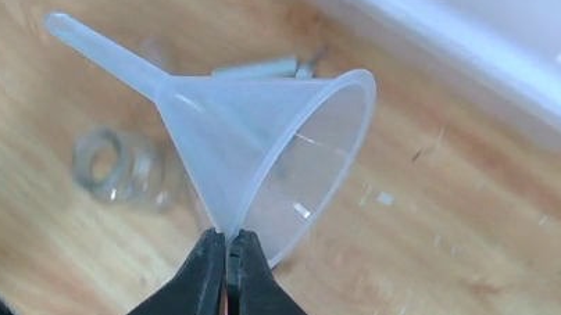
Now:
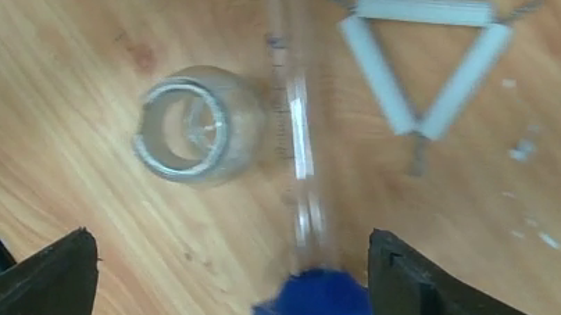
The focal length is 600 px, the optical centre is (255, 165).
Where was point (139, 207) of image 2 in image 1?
[104, 257]
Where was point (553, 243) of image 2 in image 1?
[388, 200]
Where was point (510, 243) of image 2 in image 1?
[359, 209]
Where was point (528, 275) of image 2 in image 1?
[378, 228]
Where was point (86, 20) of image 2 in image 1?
[51, 140]
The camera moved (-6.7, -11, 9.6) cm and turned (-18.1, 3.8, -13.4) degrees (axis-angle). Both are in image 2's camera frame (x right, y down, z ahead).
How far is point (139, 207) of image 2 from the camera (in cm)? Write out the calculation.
In image 1: (104, 257)
Lens distortion: small
Without the rotation = (104, 257) rotated by (18.1, -3.8, 13.4) degrees = (64, 24)
Parallax in y = 24 - 207 = -183 px
Pixels from centre = 24 - 165 = -141 px
Depth = (focal length * move down - pixels from centre * move ahead) / parallax = (600 * (-11) - (-141) * 9.6) / (-183) = (-6600 - (-1353.6)) / (-183) = -5246.4 / (-183) = 28.7 cm
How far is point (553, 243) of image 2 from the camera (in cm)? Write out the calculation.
In image 1: (388, 200)
Lens distortion: small
Without the rotation = (388, 200) rotated by (18.1, -3.8, 13.4) degrees = (360, 36)
Parallax in y = 36 - 243 = -207 px
Pixels from centre = 36 - 165 = -129 px
Depth = (focal length * move down - pixels from centre * move ahead) / parallax = (600 * (-11) - (-129) * 9.6) / (-207) = (-6600 - (-1238.4)) / (-207) = -5361.6 / (-207) = 25.9 cm
